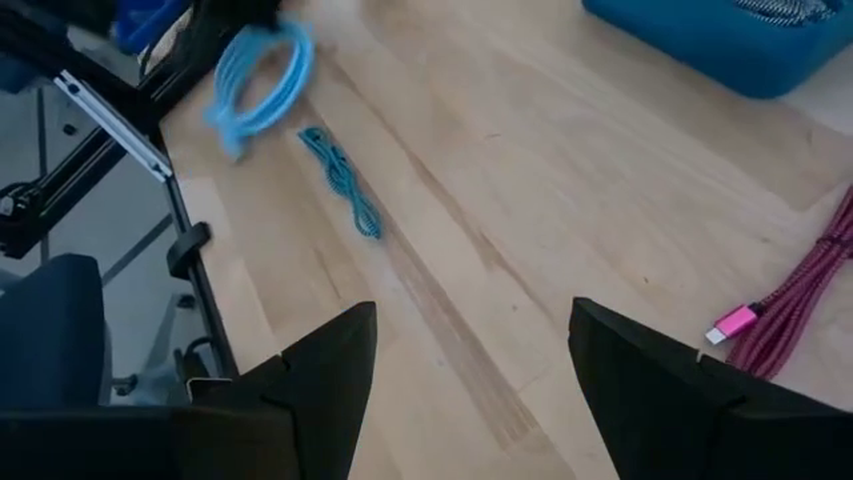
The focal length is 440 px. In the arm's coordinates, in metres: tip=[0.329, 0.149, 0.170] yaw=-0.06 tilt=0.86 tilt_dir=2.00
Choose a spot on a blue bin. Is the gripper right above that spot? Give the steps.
Blue bin: at (760, 58)
Going straight down, the gripper lands at: (589, 372)
Gap right in the picture ≈ 0.115 m
Gap up in the picture ≈ 0.158 m
Picture right, in the arm's axes = (cos(yaw), sin(yaw)) = (cos(-0.06), sin(-0.06)) = (0.998, -0.060)
Picture up, in the arm's axes = (-sin(yaw), cos(yaw)) = (0.060, 0.998)
Move = gap right * picture right + gap up * picture up = 0.115 * (0.998, -0.060) + 0.158 * (0.060, 0.998) = (0.124, 0.151) m
New position = tip + move = (0.329, 0.149) + (0.124, 0.151) = (0.453, 0.300) m
Length of the move = sqrt(0.124^2 + 0.151^2) = 0.195 m
Lined up (within 0.02 m)? 0.195 >= 0.02, so no
